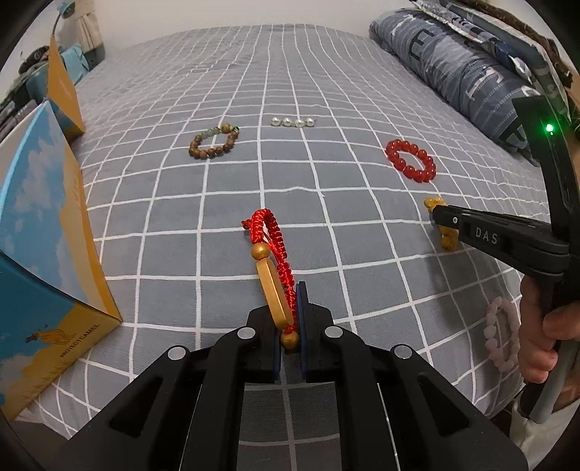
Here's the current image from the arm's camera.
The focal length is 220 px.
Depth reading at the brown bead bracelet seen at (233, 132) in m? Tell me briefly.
Maybe 0.224 m.
